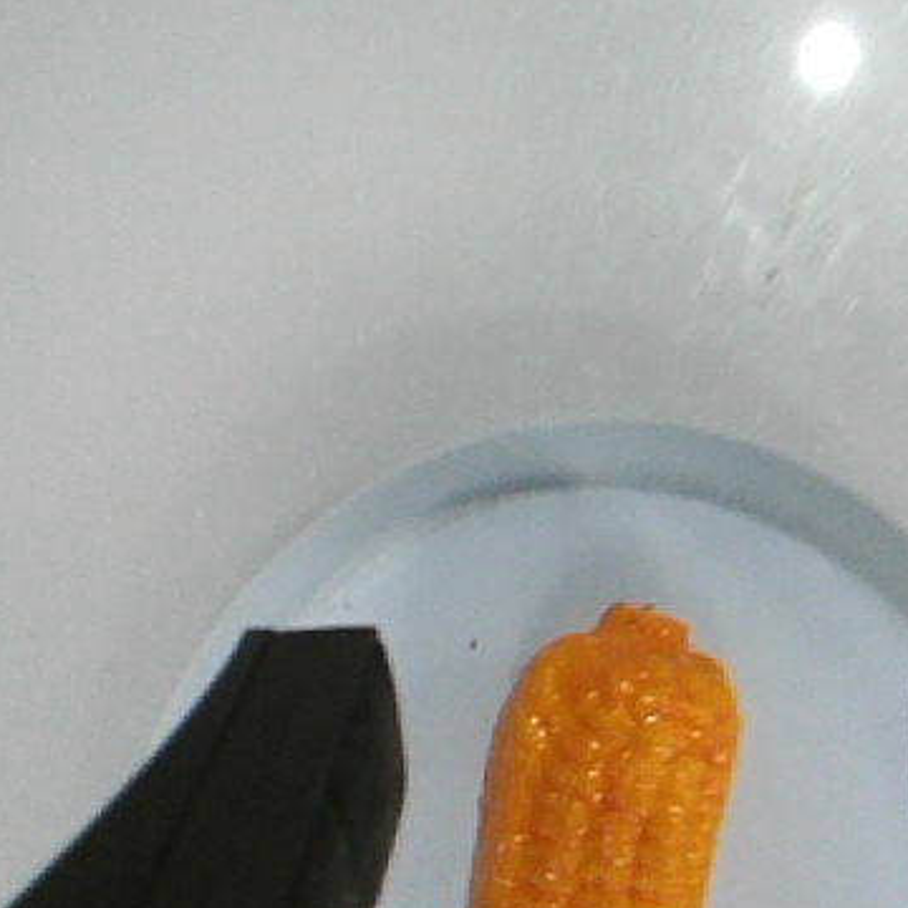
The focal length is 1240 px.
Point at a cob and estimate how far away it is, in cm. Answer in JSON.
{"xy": [599, 823], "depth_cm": 20.2}
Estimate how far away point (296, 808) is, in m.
0.09
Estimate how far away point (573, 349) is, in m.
0.26
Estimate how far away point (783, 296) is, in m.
0.27
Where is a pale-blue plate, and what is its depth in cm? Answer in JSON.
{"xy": [838, 571], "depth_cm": 25.3}
